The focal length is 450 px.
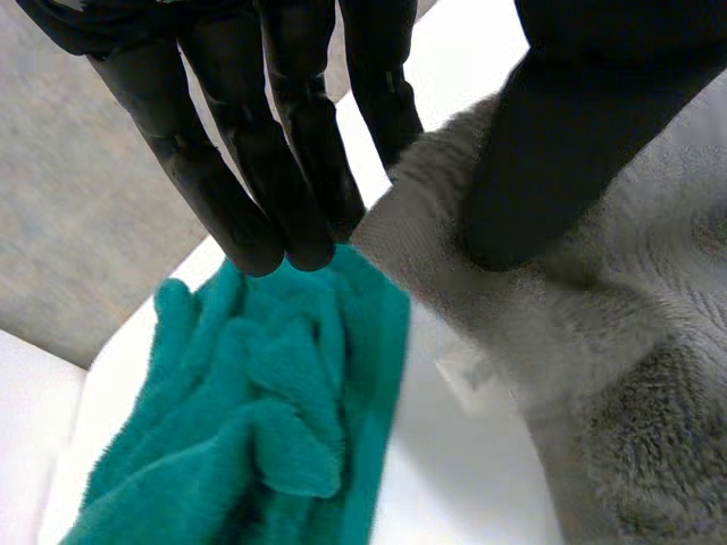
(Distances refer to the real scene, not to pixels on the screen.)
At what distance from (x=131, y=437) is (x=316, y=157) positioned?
22.2 centimetres

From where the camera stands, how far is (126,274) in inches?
22.13

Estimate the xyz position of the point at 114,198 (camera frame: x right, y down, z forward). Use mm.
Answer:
(-292, -91, 517)

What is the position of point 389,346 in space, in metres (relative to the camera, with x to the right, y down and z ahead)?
(0.013, 0.037, 0.231)

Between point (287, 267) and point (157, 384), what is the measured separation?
0.380ft

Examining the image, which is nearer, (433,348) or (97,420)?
(433,348)

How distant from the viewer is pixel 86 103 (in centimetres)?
46.6

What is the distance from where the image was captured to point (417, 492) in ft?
0.593

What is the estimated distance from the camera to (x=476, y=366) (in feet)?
0.653

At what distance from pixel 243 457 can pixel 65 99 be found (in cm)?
44.9

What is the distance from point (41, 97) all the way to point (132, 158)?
97 mm

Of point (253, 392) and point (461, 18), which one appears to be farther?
point (461, 18)

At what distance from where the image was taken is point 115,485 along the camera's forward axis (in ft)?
0.804

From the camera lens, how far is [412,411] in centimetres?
20.4

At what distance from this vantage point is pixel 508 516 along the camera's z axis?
0.524 ft

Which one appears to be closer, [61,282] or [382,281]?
[382,281]

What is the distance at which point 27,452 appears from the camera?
0.432 m

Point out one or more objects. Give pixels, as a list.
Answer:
- towel (613,341)
